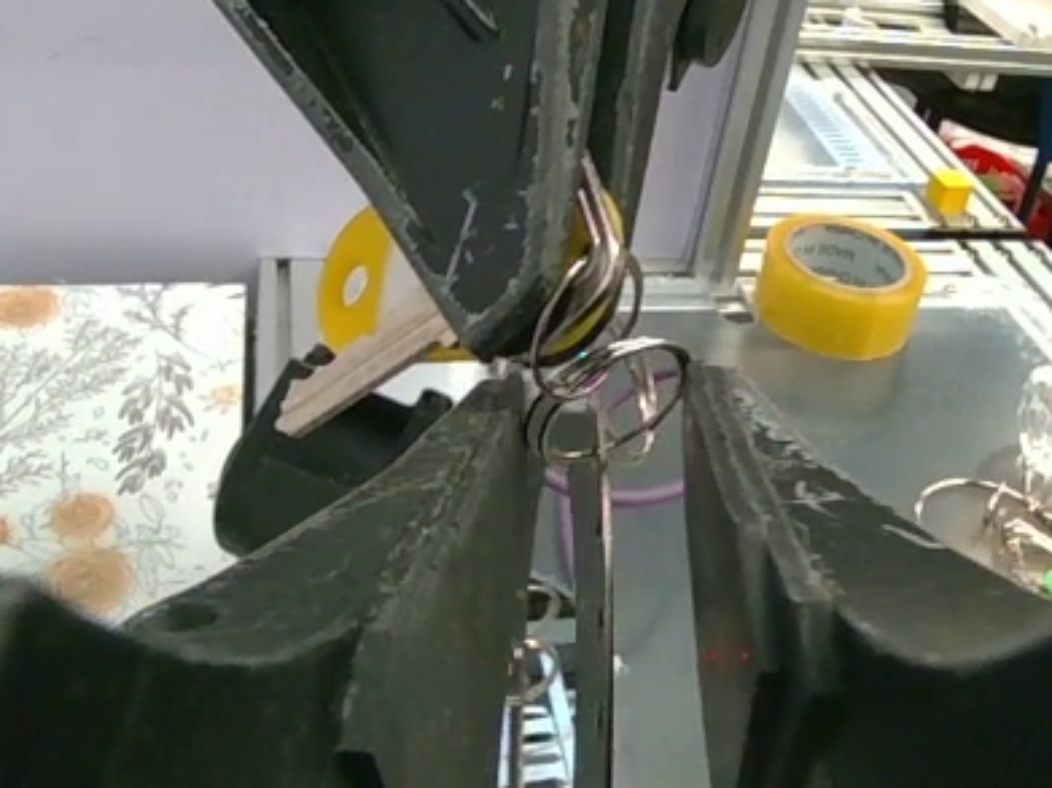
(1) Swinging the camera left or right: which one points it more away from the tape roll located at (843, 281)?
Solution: left
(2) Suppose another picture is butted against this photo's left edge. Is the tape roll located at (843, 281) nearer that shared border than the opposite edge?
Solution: no
